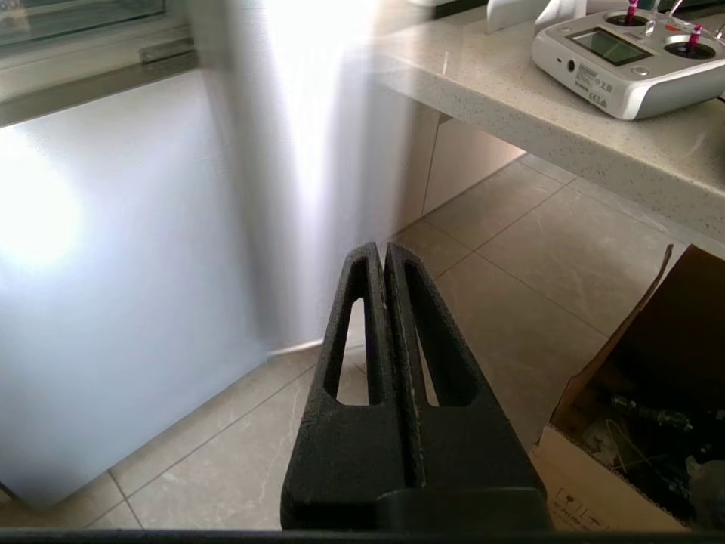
Query: How far off is the tiled floor near (519, 287) from whoever took this picture? Roughly is fine.
Result: Estimated at 153 cm.
Query: How far does the spot at pixel (116, 71) sit from the open cardboard box near (679, 408)? Roughly is fine.
Result: Roughly 136 cm in a straight line.
Query: What's the camera depth reading for the white remote controller near (634, 63)? Roughly is fine.
Result: The camera is 51 cm from the white remote controller near (634, 63).
Query: i need the depth for the spot at pixel (116, 71)
Roughly is fine.
Result: I'd estimate 68 cm.
Query: Find the depth of the spot at pixel (247, 426). Roughly is fine.
Result: The depth is 116 cm.
Query: quick check: the open cardboard box near (679, 408) or the spot at pixel (658, 98) closer to cam?
Result: Looks like the spot at pixel (658, 98).
Query: Range to the spot at pixel (483, 155)? Roughly is fine.
Result: The camera is 167 cm from the spot at pixel (483, 155).
